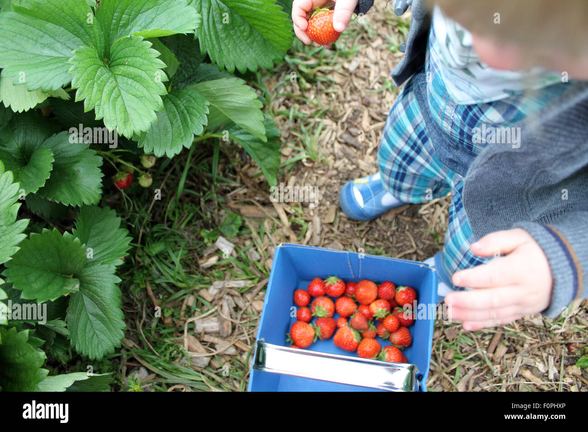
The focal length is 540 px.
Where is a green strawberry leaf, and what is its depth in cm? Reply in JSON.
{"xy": [121, 84], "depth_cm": 46.5}
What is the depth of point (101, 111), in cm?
45.4
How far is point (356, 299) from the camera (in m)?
0.62
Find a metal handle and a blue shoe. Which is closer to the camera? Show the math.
Metal handle: pixel (335, 368), depth ≈ 45.4 cm
Blue shoe: pixel (366, 199), depth ≈ 64.4 cm
Depths: 45.4 < 64.4
Answer: metal handle
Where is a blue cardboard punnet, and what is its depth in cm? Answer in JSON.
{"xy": [348, 270], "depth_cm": 60.7}
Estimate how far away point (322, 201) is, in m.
0.69
